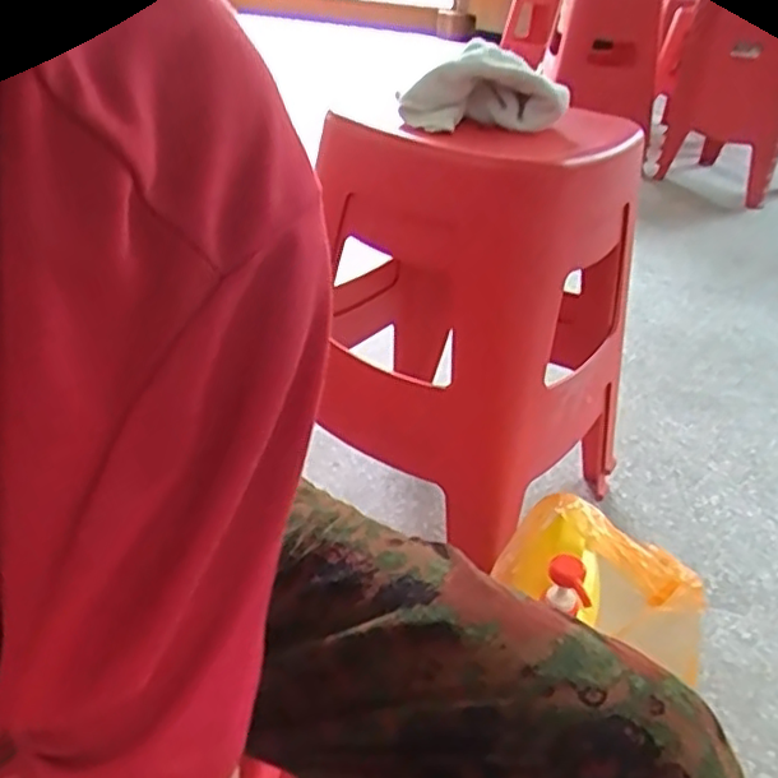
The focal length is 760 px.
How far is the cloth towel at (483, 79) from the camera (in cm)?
79.4
